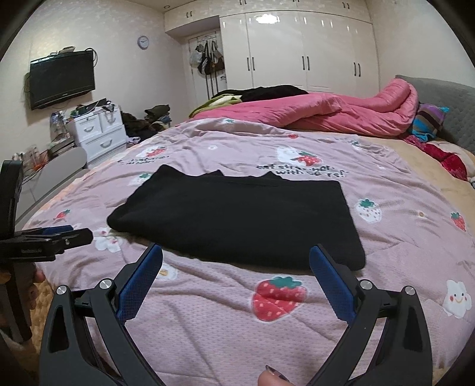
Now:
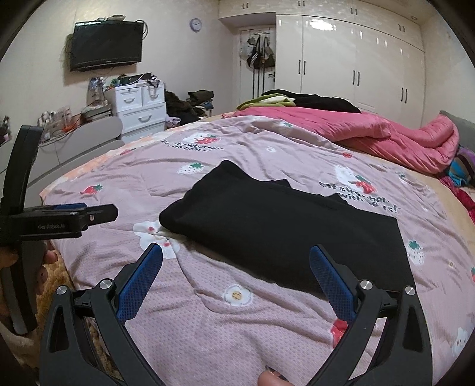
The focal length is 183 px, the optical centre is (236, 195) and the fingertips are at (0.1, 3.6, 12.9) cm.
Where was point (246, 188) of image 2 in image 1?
[182, 184]
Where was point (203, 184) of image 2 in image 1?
[143, 188]
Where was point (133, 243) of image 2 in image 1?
[91, 246]
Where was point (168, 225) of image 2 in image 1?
[114, 227]
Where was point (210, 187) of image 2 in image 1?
[149, 190]
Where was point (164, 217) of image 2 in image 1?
[110, 221]
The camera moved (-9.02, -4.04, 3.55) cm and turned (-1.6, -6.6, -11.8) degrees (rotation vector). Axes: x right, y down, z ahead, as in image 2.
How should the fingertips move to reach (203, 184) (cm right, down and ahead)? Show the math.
Same point in image 1: (143, 188)
Lens distortion: too large to triangulate
Depth by eye ≈ 35.3 cm
Right of the camera = (x − centre x) × depth / focal length = (203 − 236) × 35.3 / 183 = -6.4 cm
Down from the camera = (y − centre y) × depth / focal length = (184 − 195) × 35.3 / 183 = -2.1 cm
Offset = (right, down, depth) − fingertips = (-6.4, -2.1, 35.3) − (0.1, 3.6, 12.9) = (-6.5, -5.7, 22.4) cm
Between the fingers? no
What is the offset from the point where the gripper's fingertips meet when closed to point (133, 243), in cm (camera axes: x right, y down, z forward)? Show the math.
Same point in image 1: (91, 246)
Lens distortion: large, but it mostly cancels out here
Corrected for the turn = (91, 246) rotated by (1.6, 6.6, 11.8) degrees = (117, 211)
Disparity in y = 211 − 243 = -32 px
Pixels from centre = 211 − 195 = 16 px
Depth = (focal length × move down − pixels from centre × move ahead) / disparity = (183 × (-4.04) − 16 × 3.55) / (-32) = (-739.32 − 56.8) / (-32) = -796.12 / (-32) = 24.9 cm
Right of the camera ≈ -16.3 cm
Down from the camera ≈ 7.7 cm
Offset = (right, down, depth) − fingertips = (-16.3, 7.7, 24.9) − (0.1, 3.6, 12.9) = (-16.4, 4.1, 12.0) cm
Between the fingers? no
